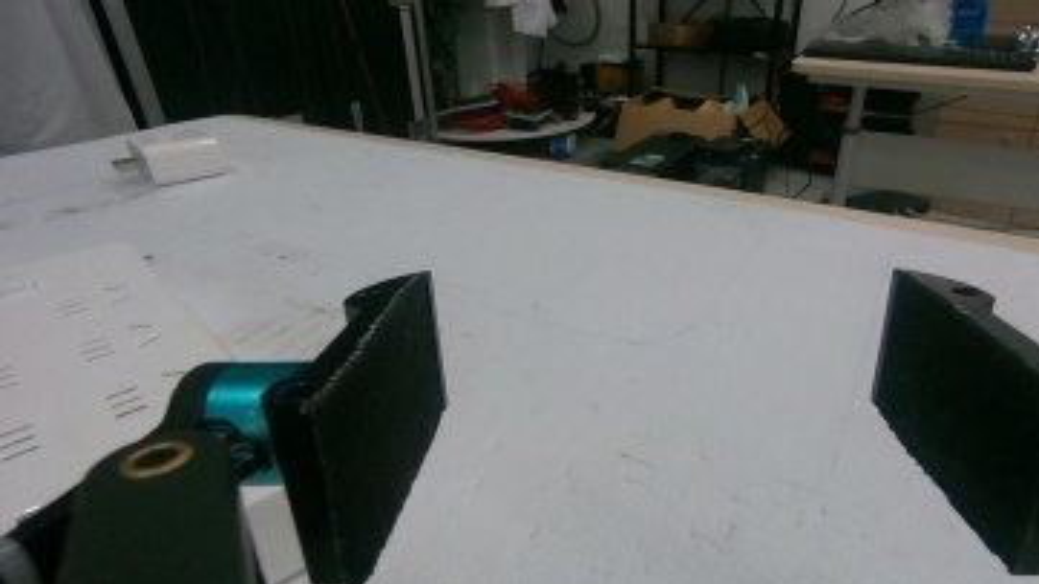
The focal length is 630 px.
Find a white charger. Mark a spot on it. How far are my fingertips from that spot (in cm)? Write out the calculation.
Where the fingertips would meet: at (659, 380), depth ≈ 11.2 cm
White charger: at (177, 156), depth ≈ 44.9 cm
Forward = object depth − fingertip depth = 44.9 − 11.2 = 33.7 cm
Right of the fingertips ≈ -32.2 cm
Down from the fingertips ≈ -14.2 cm
Distance = √(forward² + right² + down²) = √(33.7² + (-32.2)² + (-14.2)²) = 48.7 cm
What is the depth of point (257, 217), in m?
0.399
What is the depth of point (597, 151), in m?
3.160
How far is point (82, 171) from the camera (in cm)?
48.0
